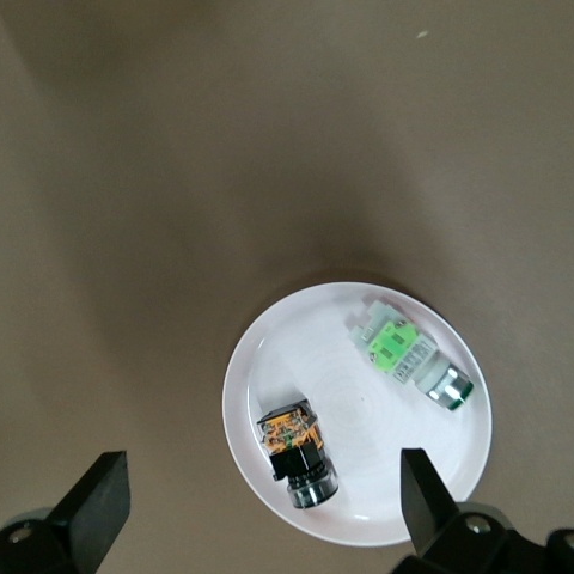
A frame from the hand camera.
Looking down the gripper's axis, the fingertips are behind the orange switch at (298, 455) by 13.8 cm.
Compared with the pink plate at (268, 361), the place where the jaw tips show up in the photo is lower.
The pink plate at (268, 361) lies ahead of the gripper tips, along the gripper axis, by 17.1 cm.
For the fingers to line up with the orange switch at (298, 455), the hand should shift 1.5 cm to the right.
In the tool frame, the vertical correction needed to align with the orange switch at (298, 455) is 6.8 cm down.
